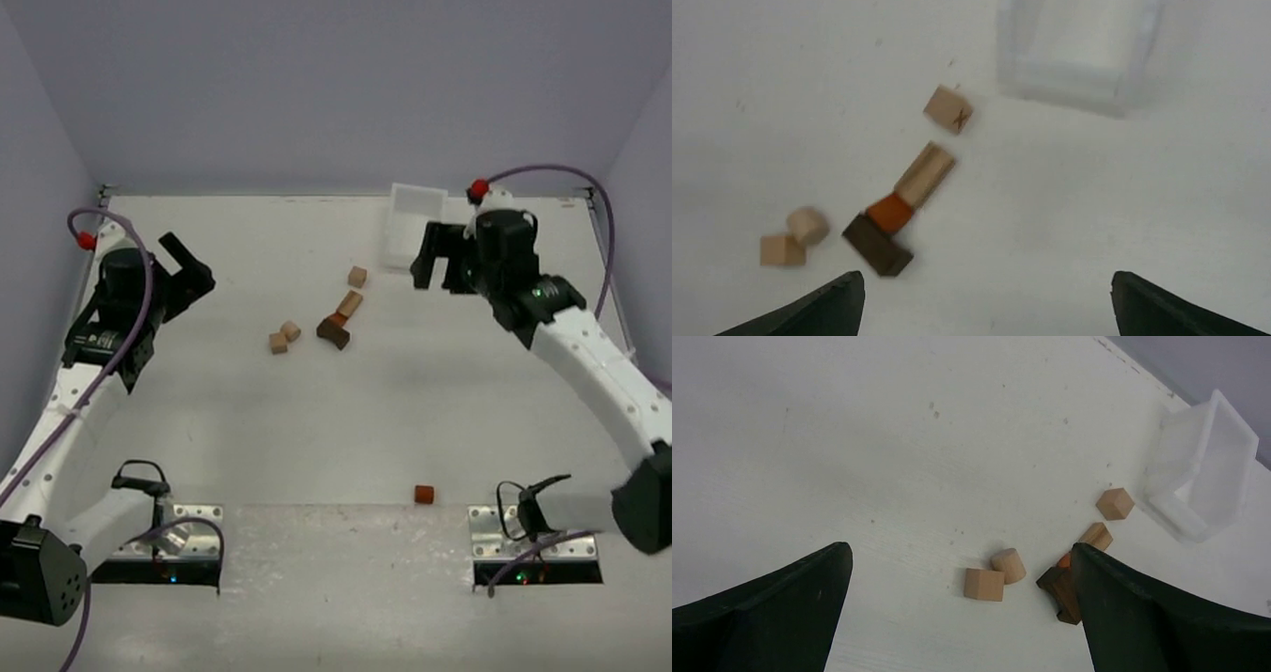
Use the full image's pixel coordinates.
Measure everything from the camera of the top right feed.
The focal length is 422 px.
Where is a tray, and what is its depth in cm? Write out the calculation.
Location: (1082, 38)
Edges: (998, 7), (1155, 39)
Span in the image = sqrt((1155 - 998)^2 + (39 - 7)^2) = 160 px
Real span: about 14.8 cm
Depth = focal length * real span / span in the image = 422 * 14.8 / 160 = 39.0 cm
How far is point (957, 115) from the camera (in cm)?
38.2
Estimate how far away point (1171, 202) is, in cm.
34.2
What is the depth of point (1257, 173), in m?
0.328
